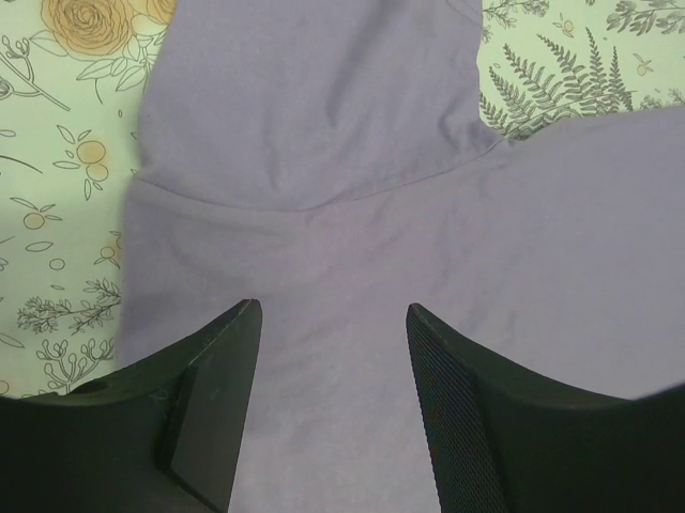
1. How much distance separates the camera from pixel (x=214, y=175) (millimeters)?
Around 222 millimeters.
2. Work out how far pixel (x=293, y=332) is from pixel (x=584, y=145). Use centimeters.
Around 24.2 centimeters.
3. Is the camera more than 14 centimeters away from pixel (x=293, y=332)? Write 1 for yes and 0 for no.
1
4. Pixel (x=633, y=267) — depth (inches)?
Around 12.5 inches.
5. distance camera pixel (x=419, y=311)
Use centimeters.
Around 13.4 centimeters.
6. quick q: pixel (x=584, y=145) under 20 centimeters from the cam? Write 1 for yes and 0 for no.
0
